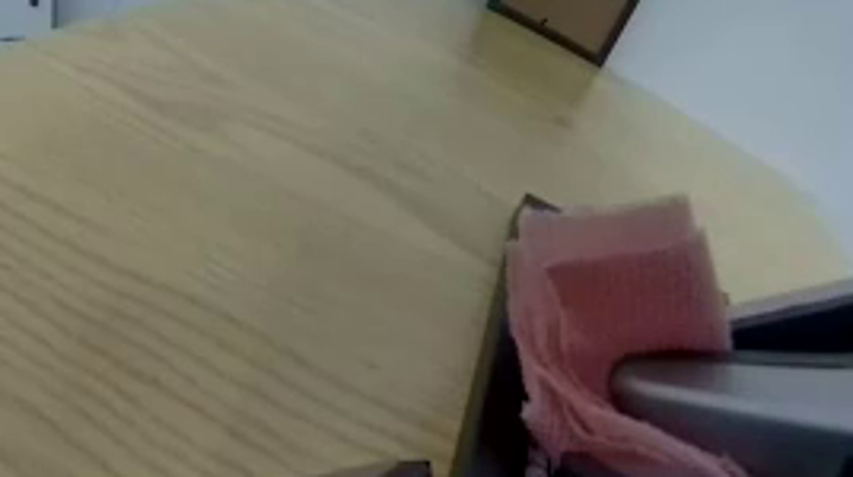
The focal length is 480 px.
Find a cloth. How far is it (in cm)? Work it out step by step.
Position in the image: (612, 306)
Endpoints: (521, 359), (730, 336)
Apparent size = √((730 - 521)² + (359 - 336)²) = 210 px
Actual size ≈ 5.0 cm
Depth = focal length × actual size / apparent size = 480 × 5.0 / 210 = 11.4 cm
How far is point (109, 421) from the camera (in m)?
0.09
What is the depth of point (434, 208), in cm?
19.7
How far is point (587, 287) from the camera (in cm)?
11.0
